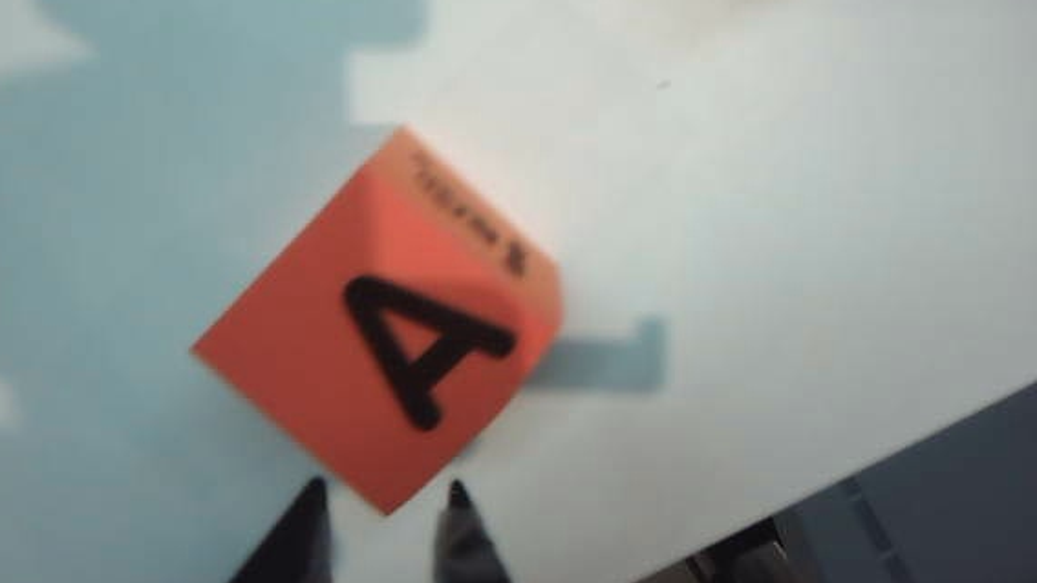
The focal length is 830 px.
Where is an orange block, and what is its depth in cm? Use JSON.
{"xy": [401, 320], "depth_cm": 15.5}
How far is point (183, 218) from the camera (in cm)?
20.7
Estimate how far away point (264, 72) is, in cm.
19.8
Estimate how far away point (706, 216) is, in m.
0.198
